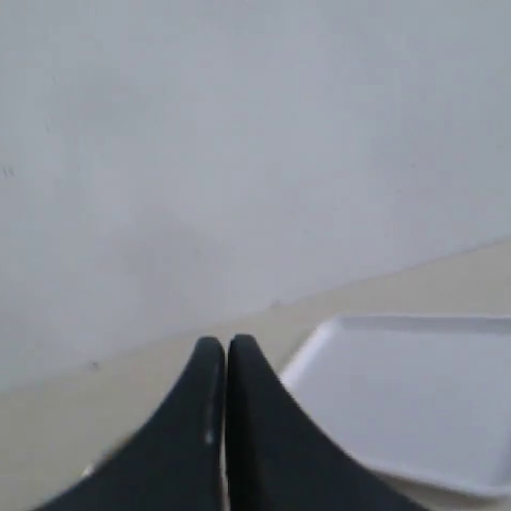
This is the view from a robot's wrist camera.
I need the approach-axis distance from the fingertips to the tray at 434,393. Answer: approximately 278 millimetres
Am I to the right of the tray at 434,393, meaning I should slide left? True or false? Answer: false
